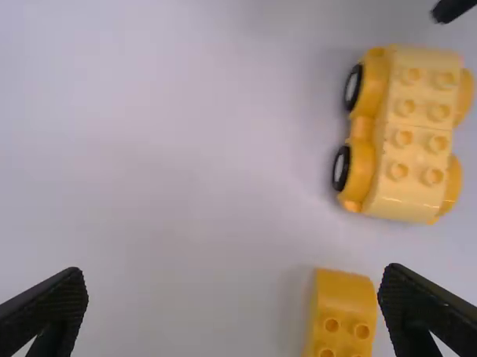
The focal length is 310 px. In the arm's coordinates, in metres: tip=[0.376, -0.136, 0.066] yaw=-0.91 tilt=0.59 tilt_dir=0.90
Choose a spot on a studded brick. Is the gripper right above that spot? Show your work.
Studded brick: pixel (343, 314)
Going straight down, the gripper lands at: (257, 245)
Error right in the picture ≈ 0.046 m
Error up in the picture ≈ -0.034 m
Picture right, in the arm's axes = (cos(yaw), sin(yaw)) = (cos(-0.91), sin(-0.91)) = (0.614, -0.790)
Picture up, in the arm's axes = (-sin(yaw), cos(yaw)) = (0.790, 0.614)
Move = error right × picture right + error up × picture up = 0.046 × (0.614, -0.790) + (-0.034) × (0.790, 0.614) = (0.001, -0.057) m
New position = tip + move = (0.376, -0.136) + (0.001, -0.057) = (0.377, -0.193) m
Distance to move = √(0.001² + (-0.057)²) = 0.057 m
Lined up (within 0.02 m)? 0.057 ≥ 0.02, so no
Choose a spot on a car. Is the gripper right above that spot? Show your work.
Car: pixel (410, 133)
Going straight down, the gripper lands at: (257, 245)
Error right in the picture ≈ 0.078 m
Error up in the picture ≈ 0.058 m
Picture right, in the arm's axes = (cos(yaw), sin(yaw)) = (cos(-0.91), sin(-0.91)) = (0.614, -0.790)
Picture up, in the arm's axes = (-sin(yaw), cos(yaw)) = (0.790, 0.614)
Move = error right × picture right + error up × picture up = 0.078 × (0.614, -0.790) + 0.058 × (0.790, 0.614) = (0.094, -0.026) m
New position = tip + move = (0.376, -0.136) + (0.094, -0.026) = (0.470, -0.162) m
Distance to move = √(0.094² + (-0.026)²) = 0.098 m
Lined up (within 0.02 m)? 0.098 ≥ 0.02, so no
